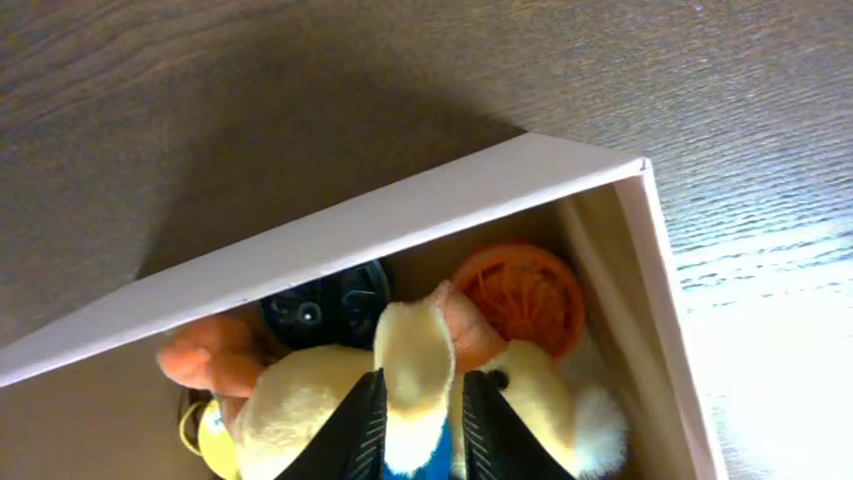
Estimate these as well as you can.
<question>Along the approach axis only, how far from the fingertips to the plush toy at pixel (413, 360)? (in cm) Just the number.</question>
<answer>1.1</answer>
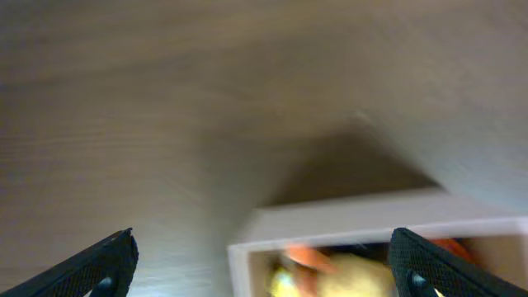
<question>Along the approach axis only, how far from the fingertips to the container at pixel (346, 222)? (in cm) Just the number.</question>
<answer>9.6</answer>
